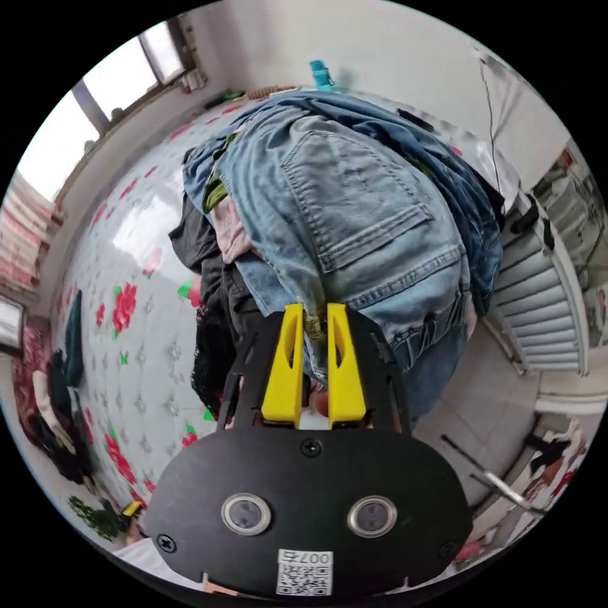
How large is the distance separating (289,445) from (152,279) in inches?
18.18

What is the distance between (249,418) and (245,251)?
0.186m

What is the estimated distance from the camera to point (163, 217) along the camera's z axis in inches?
14.20

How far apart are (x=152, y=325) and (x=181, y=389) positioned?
15.3 centimetres

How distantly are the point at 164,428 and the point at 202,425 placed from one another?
12.0 cm

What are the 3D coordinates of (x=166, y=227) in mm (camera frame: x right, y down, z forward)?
(-363, -219, 350)

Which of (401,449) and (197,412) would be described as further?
(197,412)

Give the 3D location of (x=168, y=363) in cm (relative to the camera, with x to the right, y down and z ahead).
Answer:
(-26.6, 10.1, 27.9)

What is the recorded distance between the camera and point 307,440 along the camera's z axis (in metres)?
0.046

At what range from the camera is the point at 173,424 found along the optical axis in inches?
10.08

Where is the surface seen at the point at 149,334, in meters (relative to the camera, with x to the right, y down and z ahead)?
(-0.335, 0.050, 0.296)

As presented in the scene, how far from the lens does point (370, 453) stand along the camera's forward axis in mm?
41

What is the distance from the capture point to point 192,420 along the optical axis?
0.254m

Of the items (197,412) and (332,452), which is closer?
(332,452)

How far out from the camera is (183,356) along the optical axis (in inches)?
11.01

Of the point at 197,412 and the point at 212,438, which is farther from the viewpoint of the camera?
the point at 197,412

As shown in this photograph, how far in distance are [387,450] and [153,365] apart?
1.396 ft

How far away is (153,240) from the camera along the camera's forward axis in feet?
1.134

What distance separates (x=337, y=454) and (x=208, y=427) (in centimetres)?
32.0

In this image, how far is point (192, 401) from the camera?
0.855 ft

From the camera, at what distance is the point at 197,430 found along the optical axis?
0.819 ft
